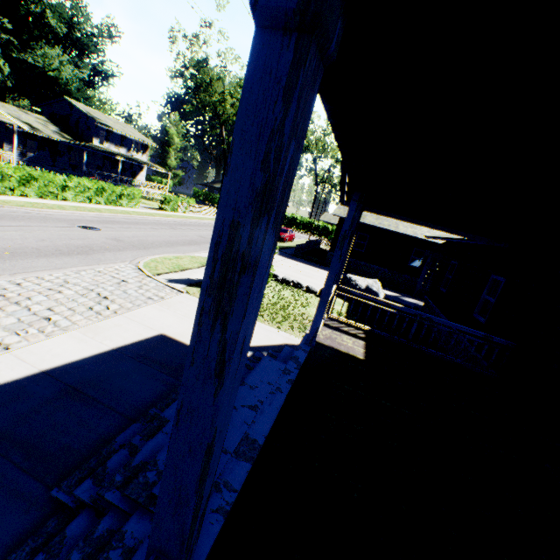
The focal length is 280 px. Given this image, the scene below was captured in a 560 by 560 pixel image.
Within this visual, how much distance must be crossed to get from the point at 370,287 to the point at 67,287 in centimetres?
1372

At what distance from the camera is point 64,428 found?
4.09 metres

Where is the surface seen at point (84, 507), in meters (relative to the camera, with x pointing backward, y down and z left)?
(-2.98, 2.43, 2.08)

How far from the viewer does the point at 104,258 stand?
1138 centimetres

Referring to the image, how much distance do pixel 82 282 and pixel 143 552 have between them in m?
8.47

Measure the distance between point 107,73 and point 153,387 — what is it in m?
66.9

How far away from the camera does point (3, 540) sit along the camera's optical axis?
280 cm

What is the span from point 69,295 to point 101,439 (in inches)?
204

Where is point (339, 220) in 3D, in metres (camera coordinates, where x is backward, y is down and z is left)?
(-26.08, -5.50, -5.58)

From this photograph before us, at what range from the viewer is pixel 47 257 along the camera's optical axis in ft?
32.5

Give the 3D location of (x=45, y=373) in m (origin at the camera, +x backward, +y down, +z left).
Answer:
(-4.97, 1.65, 4.15)

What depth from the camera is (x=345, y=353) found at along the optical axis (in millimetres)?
6633

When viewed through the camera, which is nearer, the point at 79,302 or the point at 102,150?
the point at 79,302

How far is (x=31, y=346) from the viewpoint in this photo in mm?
5516

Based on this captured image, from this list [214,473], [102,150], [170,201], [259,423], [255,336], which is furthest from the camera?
[102,150]

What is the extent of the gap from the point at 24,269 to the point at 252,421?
908 cm

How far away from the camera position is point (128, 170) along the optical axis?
149 feet

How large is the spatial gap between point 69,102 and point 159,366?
1964 inches

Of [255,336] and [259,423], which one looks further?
[255,336]

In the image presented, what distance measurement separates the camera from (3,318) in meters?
6.04

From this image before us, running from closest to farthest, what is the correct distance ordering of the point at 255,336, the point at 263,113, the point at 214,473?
the point at 263,113
the point at 214,473
the point at 255,336

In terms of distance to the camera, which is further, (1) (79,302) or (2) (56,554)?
(1) (79,302)

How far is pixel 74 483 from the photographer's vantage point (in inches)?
125
